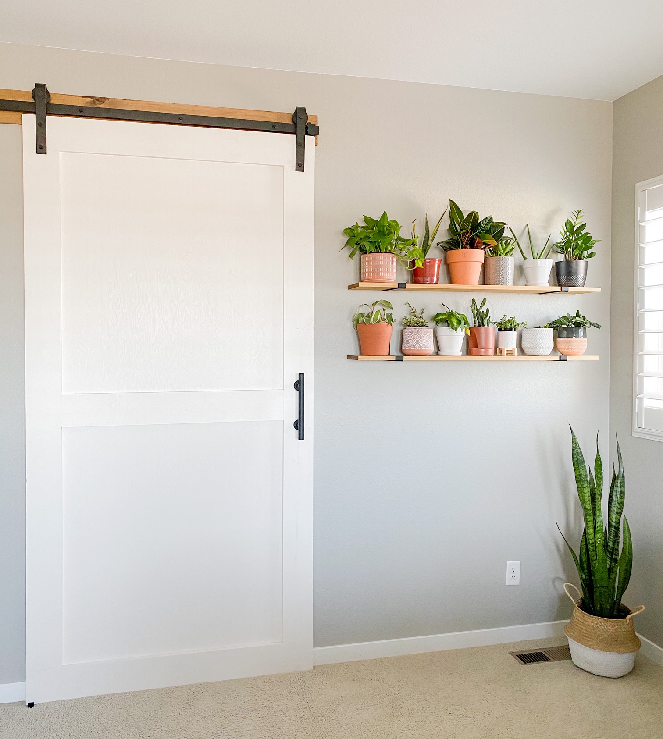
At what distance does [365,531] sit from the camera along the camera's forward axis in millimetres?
2605

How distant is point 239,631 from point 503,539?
119cm

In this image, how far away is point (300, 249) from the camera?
2.46 metres

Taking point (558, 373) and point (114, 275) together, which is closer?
point (114, 275)

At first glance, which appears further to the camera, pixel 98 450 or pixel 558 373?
pixel 558 373

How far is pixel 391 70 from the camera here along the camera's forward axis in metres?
2.47

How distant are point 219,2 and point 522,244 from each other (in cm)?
153

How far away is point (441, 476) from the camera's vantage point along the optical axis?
8.78ft

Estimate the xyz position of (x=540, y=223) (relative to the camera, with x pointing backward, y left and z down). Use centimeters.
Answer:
(-273, -91, -64)

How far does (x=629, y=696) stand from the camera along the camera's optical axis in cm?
231

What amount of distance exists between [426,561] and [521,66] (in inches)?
80.6

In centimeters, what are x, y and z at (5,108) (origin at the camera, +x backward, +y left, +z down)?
(-221, 116, -92)

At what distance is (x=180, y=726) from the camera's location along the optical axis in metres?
2.14

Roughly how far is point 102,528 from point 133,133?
1.48 m

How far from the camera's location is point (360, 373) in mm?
2574

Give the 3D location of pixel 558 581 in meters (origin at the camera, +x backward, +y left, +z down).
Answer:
(-2.82, -1.03, 0.96)

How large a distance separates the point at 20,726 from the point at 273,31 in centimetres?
256

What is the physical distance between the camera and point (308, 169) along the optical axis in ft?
8.05

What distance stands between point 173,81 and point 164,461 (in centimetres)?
144

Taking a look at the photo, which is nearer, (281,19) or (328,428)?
(281,19)

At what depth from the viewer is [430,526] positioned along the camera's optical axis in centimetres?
267
